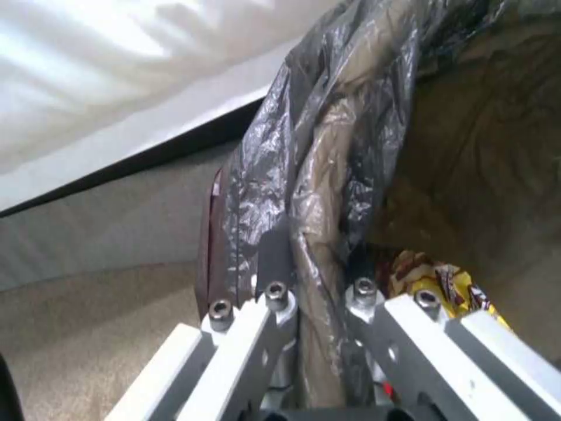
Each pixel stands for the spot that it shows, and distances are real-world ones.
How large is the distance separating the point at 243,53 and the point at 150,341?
14.65 inches

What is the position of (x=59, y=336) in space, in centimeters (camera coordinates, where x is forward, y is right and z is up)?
(45.9, -35.8, -15.2)

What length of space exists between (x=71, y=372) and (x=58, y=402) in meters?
0.032

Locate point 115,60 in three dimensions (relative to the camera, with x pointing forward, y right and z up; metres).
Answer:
(0.257, -0.149, 0.104)

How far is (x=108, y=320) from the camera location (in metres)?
0.482

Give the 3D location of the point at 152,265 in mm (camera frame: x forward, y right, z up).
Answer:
(553, -246, -77)

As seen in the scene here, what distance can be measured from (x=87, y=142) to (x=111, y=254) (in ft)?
0.877

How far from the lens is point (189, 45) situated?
27.6 centimetres

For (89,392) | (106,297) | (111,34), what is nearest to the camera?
(111,34)

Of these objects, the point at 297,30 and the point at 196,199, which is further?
the point at 196,199

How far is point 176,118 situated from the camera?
0.321m

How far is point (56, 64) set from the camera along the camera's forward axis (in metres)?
0.241

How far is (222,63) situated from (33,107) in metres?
0.177

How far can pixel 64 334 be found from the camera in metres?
0.463

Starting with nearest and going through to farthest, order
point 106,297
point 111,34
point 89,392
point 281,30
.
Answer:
point 111,34
point 281,30
point 89,392
point 106,297

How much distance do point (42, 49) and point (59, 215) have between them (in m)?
0.305

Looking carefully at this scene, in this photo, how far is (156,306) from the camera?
1.665 feet

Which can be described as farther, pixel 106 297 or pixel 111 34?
pixel 106 297

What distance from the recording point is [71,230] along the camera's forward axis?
0.481 meters

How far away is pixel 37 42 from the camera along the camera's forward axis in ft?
0.743

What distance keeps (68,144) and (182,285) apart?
287 millimetres

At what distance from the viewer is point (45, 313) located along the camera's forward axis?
1.579 feet

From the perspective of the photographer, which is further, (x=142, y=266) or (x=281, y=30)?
(x=142, y=266)
